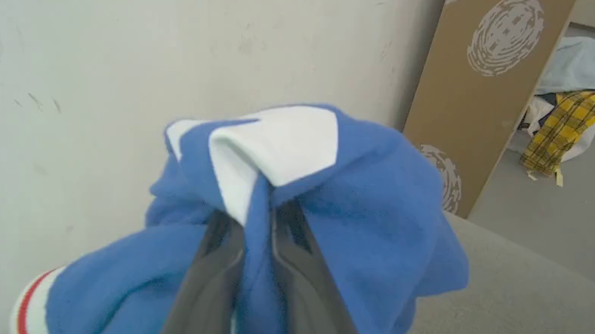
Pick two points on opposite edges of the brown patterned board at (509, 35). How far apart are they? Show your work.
Physical size ≈ 24.2 cm
Edges: (444, 7), (550, 53)
Size in the image = √((550 - 444)² + (53 - 7)²) = 116 px
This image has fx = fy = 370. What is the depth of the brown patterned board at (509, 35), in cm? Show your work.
Depth = focal length × physical size / size in the image = 370 × 24.2 / 116 = 77.2 cm
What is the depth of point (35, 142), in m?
0.351
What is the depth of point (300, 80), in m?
0.626
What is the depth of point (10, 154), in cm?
33.9
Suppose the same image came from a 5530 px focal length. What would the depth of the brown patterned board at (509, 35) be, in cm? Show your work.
Depth = focal length × physical size / size in the image = 5530 × 24.2 / 116 = 1153.7 cm
